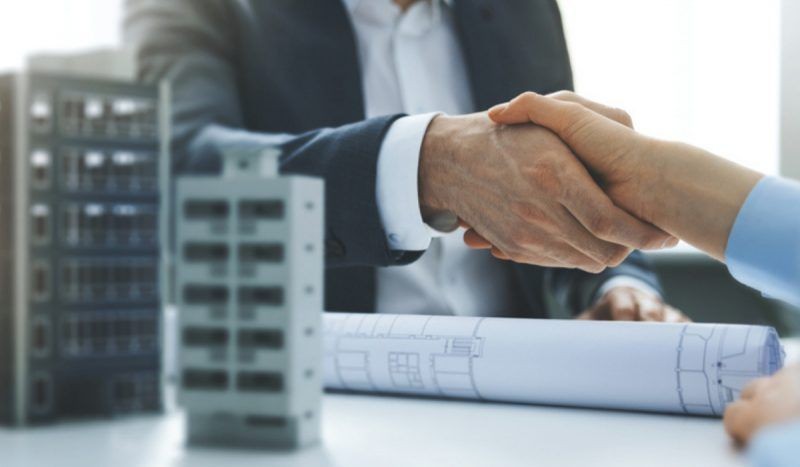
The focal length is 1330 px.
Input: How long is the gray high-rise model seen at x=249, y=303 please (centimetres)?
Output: About 14.0 centimetres, I think.
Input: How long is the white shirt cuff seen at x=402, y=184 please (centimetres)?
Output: About 9.5 centimetres, I think.
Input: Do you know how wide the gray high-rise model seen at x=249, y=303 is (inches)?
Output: roughly 2.7 inches
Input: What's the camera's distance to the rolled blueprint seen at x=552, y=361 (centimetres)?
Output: It's 77.8 centimetres away.
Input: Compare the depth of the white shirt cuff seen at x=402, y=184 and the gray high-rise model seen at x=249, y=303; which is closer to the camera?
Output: The gray high-rise model.
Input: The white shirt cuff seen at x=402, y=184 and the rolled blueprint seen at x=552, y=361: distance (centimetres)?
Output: 22.4 centimetres or so.
